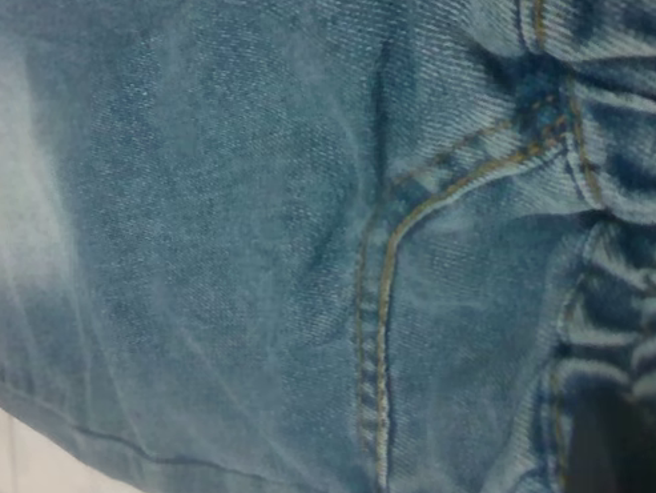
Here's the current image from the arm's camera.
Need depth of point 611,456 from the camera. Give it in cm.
10.2 cm
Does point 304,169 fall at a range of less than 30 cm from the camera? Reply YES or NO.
YES
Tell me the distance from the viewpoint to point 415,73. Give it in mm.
169 mm
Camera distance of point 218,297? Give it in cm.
24.6 cm
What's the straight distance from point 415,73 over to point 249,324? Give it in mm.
100 mm
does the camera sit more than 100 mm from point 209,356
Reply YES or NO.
YES
